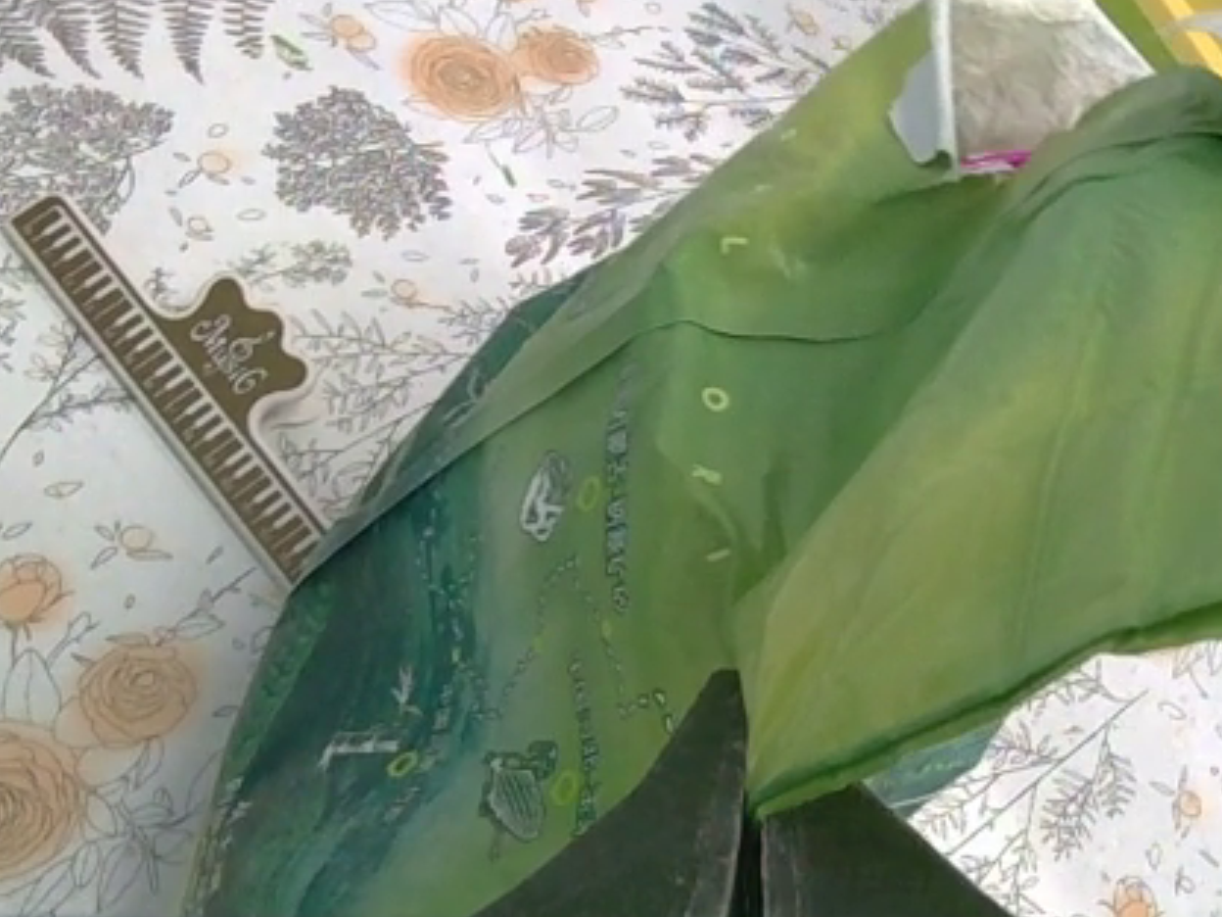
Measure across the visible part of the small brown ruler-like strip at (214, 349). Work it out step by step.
True size ≈ 4.3 cm
Edges: (139, 408), (262, 312)
Size in the image = sqrt((262 - 139)^2 + (408 - 312)^2) = 156 px
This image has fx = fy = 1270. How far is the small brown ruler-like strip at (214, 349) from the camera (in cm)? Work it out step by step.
Depth = focal length * true size / size in the image = 1270 * 4.3 / 156 = 35.0 cm
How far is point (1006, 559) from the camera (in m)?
0.101
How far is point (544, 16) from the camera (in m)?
0.487
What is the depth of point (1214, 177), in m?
0.123
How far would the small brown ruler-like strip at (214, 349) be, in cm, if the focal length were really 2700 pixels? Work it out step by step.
Depth = focal length * true size / size in the image = 2700 * 4.3 / 156 = 74.4 cm
